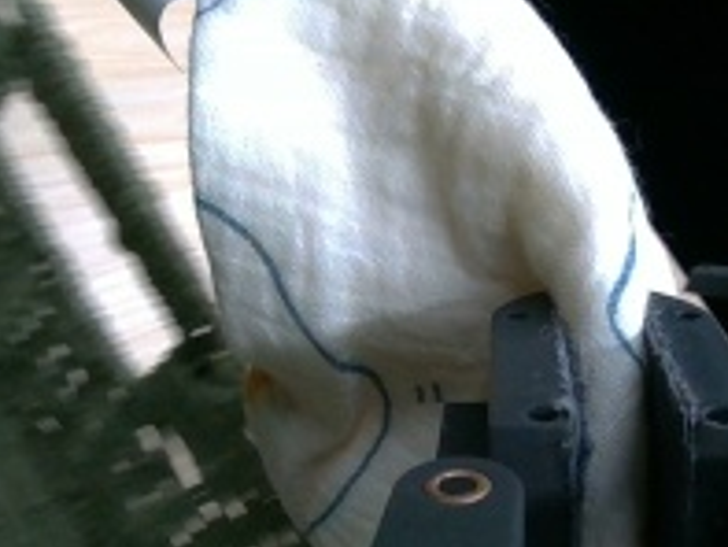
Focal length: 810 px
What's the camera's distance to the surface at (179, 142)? 38.2cm
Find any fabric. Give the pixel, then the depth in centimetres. (389, 238), 11.2cm
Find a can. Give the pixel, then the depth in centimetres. Not in the image
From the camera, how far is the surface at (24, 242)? 24.4cm
